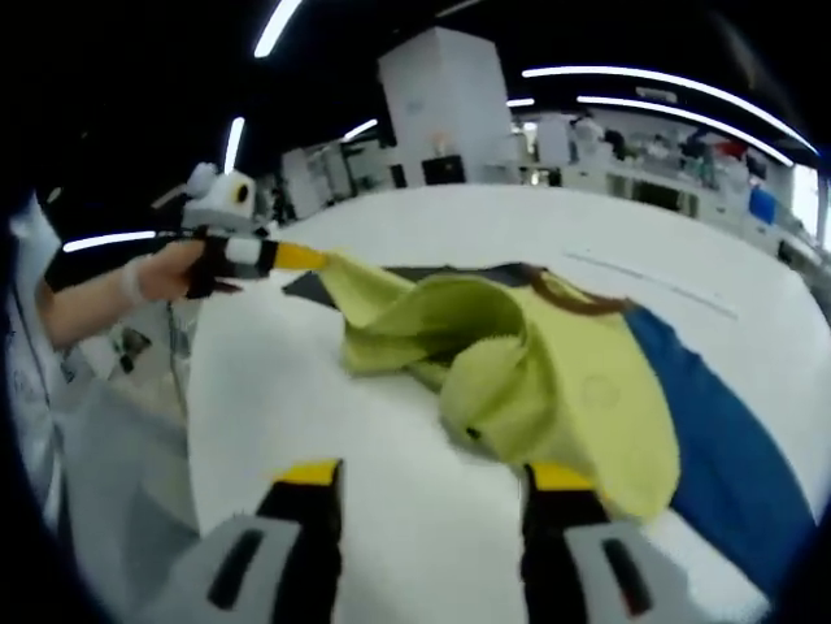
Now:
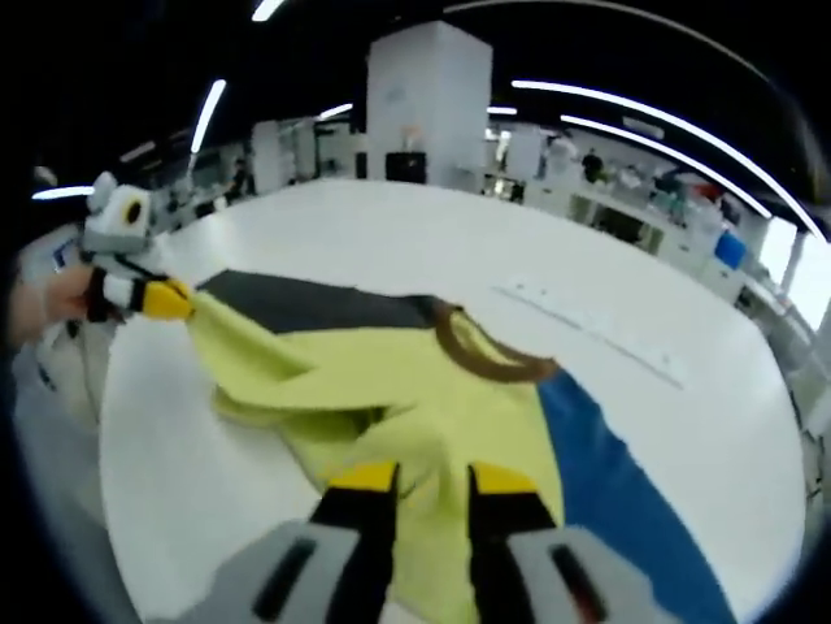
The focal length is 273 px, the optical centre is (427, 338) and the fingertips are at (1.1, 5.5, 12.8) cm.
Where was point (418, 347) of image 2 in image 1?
[521, 299]
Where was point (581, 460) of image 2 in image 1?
[667, 367]
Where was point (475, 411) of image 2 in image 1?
[576, 336]
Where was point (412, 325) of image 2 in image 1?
[510, 285]
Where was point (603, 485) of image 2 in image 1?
[689, 384]
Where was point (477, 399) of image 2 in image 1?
[576, 328]
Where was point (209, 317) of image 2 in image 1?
[344, 268]
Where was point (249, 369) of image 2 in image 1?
[388, 309]
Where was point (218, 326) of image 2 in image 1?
[354, 275]
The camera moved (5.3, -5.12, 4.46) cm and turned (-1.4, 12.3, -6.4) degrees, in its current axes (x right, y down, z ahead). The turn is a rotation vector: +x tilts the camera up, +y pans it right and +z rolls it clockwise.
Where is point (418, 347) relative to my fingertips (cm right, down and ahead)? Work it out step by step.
Match in image 1: (521, 299)
Lens distortion: small
Corrected for the turn = (521, 299) rotated by (1.4, -12.3, 6.4) degrees = (463, 301)
Parallax in y = 301 - 347 = -46 px
Pixels from centre = 301 - 338 = -37 px
Depth = (focal length × move down - pixels from centre × move ahead) / parallax = (273 × (-5.12) - (-37) × 4.46) / (-46) = (-1397.76 - (-165.02)) / (-46) = -1232.74 / (-46) = 26.8 cm
Right of the camera = (x - centre x) × depth / focal length = (418 - 427) × 26.8 / 273 = -0.9 cm
Down from the camera = (y - centre y) × depth / focal length = (347 - 338) × 26.8 / 273 = 0.9 cm
Offset = (right, down, depth) - fingertips = (-0.9, 0.9, 26.8) - (1.1, 5.5, 12.8) = (-2.0, -4.6, 14.0) cm
Is that point where the fingertips would close? no
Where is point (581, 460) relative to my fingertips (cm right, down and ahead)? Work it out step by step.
Match in image 1: (667, 367)
Lens distortion: too large to triangulate
Estimated depth ≈ 16.9 cm
Right of the camera ≈ 11.7 cm
Down from the camera ≈ 9.3 cm
Offset = (right, down, depth) - fingertips = (11.7, 9.3, 16.9) - (1.1, 5.5, 12.8) = (10.6, 3.8, 4.1) cm
Is that point where the fingertips would close? no
